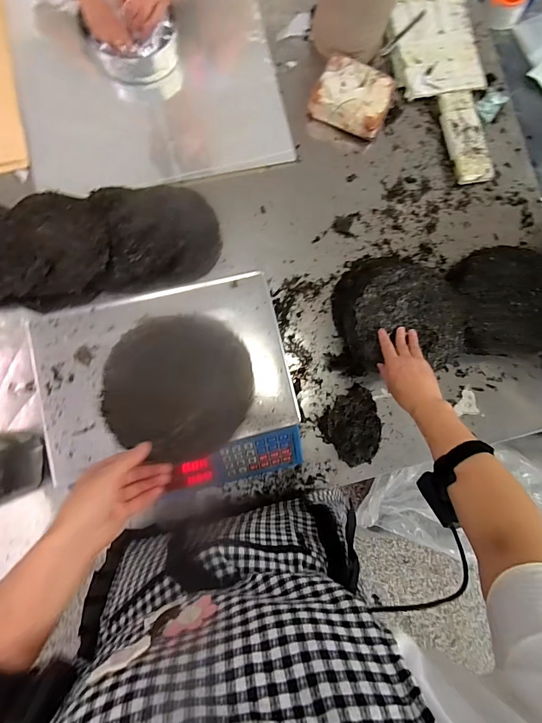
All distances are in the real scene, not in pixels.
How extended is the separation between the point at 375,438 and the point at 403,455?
0.072 m

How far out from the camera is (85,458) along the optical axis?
50.6cm

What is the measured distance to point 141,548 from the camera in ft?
1.818

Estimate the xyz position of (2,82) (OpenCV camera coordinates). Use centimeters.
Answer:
(-56.2, -58.7, 77.5)

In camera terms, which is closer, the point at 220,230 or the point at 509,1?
the point at 220,230

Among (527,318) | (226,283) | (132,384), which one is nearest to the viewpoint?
(132,384)

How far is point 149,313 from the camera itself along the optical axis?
0.519 metres

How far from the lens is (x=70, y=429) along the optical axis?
504mm

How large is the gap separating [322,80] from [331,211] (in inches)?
10.07

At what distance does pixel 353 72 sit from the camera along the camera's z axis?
0.732m

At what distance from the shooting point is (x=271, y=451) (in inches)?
22.89

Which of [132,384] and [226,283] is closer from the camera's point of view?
[132,384]

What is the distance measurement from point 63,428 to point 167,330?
0.624 feet

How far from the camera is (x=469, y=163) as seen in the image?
77.5 cm

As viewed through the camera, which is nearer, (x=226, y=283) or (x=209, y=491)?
(x=226, y=283)

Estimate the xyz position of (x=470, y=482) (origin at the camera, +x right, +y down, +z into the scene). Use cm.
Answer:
(22.6, 13.6, 42.4)

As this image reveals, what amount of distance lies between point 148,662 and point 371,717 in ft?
0.456

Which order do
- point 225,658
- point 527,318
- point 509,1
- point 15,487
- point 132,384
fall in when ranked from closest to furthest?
point 225,658 < point 132,384 < point 15,487 < point 527,318 < point 509,1

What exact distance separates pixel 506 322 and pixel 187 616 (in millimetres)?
664

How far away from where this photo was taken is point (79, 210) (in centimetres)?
68.1

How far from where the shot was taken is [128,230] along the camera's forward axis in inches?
27.47

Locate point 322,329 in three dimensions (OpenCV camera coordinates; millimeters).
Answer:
(103, -65, 738)

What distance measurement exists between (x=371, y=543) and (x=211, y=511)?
0.949 m
